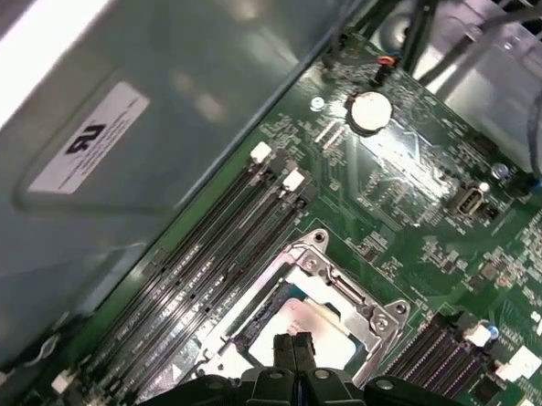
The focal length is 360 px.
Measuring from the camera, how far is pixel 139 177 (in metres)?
0.118

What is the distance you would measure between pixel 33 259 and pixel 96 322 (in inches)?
4.19

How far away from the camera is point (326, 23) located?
0.560ft

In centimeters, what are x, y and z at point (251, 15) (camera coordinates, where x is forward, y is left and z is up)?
(10.1, 0.5, 5.3)

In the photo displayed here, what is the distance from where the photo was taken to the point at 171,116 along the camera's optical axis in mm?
105

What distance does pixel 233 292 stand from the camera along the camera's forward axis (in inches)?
7.36

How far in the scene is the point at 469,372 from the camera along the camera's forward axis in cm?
17.9

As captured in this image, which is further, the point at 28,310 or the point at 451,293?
the point at 451,293

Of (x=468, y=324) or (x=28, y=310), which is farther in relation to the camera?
(x=468, y=324)

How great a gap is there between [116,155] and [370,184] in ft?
0.433

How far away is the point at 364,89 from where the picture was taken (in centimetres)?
19.0

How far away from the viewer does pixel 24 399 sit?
189 mm

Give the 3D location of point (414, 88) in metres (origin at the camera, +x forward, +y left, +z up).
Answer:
(0.190, -0.075, 0.060)

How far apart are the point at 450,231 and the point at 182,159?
0.139m

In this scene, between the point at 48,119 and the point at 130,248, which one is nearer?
the point at 48,119

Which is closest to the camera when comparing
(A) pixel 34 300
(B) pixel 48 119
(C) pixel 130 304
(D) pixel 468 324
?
(B) pixel 48 119

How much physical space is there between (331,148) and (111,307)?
142mm

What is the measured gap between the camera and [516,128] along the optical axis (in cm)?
20.1

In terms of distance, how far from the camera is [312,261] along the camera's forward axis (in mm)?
182

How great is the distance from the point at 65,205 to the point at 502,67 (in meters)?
0.227

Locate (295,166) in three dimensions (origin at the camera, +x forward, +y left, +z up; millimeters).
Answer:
(189, -13, 19)

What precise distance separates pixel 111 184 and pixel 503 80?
8.32 inches

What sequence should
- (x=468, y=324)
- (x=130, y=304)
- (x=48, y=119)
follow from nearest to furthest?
(x=48, y=119) < (x=468, y=324) < (x=130, y=304)
